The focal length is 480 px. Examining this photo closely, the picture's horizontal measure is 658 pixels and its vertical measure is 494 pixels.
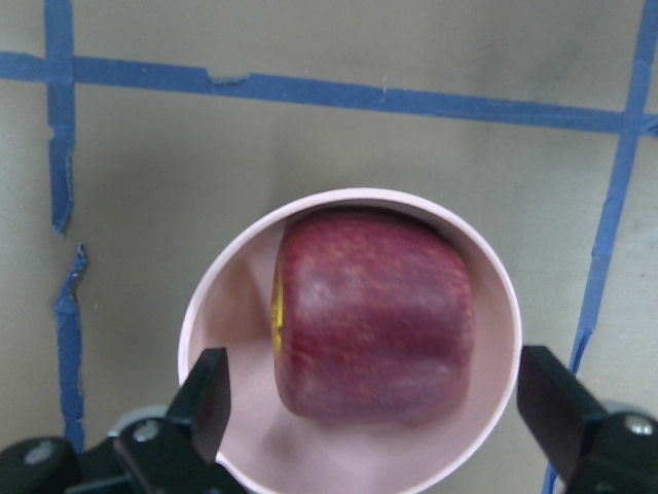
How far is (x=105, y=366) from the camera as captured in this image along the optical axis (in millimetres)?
210

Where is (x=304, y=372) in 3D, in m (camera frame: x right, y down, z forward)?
(-0.011, 0.044, 0.166)

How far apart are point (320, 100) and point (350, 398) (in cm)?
11.9

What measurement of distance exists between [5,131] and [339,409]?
0.542 ft

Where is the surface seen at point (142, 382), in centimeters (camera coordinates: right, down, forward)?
(-8.7, 6.1, 21.4)

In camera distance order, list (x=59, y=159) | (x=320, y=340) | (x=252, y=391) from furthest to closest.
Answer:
1. (x=252, y=391)
2. (x=59, y=159)
3. (x=320, y=340)

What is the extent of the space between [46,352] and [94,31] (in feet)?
0.437

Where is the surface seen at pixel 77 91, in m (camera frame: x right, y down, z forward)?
(-0.100, -0.060, 0.185)

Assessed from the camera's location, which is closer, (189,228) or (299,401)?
(299,401)

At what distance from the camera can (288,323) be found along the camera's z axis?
16.7 centimetres

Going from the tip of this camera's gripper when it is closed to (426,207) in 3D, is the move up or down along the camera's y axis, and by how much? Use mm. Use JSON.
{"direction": "up", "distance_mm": 54}

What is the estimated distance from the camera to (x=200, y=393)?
118mm

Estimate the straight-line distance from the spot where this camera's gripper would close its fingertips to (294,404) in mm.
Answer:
35

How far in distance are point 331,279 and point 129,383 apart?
11.4 cm

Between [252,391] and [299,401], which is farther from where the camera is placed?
[252,391]

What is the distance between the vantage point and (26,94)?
18.3 centimetres

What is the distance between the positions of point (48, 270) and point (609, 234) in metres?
0.255

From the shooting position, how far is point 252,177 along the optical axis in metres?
0.202

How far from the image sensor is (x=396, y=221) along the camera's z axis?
186 mm

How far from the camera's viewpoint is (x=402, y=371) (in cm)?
17.0

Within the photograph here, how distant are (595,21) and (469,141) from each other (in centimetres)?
7.6

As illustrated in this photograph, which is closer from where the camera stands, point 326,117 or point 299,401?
point 299,401

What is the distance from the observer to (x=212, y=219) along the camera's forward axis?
0.204 m

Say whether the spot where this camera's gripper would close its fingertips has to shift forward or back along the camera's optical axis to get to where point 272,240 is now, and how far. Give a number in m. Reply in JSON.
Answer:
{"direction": "forward", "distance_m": 0.045}

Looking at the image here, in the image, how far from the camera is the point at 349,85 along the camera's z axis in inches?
7.87

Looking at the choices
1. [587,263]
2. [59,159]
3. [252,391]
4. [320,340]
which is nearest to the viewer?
[320,340]

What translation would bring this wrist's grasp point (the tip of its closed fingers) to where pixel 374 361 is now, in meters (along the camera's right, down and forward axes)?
(0.002, 0.002, 0.009)
